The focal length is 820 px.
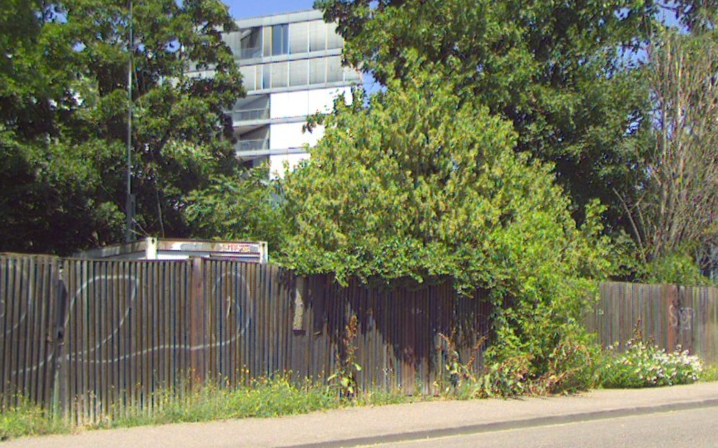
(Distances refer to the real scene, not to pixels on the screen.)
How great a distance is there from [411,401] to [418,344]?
1952 mm

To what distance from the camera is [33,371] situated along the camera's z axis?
941 centimetres

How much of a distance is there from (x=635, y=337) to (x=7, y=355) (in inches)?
510

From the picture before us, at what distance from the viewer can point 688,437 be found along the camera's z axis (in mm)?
9778

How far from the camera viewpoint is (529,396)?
12.8 meters

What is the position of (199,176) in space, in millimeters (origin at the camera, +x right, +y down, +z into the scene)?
(-6750, -1909, 34368)

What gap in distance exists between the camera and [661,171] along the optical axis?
2061 centimetres

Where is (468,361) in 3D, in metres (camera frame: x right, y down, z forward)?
(1.93, 2.34, 14.52)

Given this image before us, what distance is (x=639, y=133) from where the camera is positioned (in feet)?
70.9

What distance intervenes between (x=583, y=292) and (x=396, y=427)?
6521mm

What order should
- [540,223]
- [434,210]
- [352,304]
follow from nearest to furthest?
1. [352,304]
2. [540,223]
3. [434,210]

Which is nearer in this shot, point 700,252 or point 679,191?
point 679,191

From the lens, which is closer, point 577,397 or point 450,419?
point 450,419

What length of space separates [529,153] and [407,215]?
9.65ft

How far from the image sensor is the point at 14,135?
27525mm

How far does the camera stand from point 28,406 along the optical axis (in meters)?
9.02

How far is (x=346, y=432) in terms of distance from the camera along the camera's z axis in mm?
9263

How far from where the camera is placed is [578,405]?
1218 cm

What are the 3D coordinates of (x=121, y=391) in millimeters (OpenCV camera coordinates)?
(-2980, 2011, 9935)

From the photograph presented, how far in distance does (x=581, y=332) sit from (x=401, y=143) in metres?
5.25

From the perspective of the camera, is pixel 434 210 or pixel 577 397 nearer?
pixel 577 397

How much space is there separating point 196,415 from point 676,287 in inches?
515

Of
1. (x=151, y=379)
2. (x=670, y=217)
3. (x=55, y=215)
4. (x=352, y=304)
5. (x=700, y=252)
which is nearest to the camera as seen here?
(x=151, y=379)
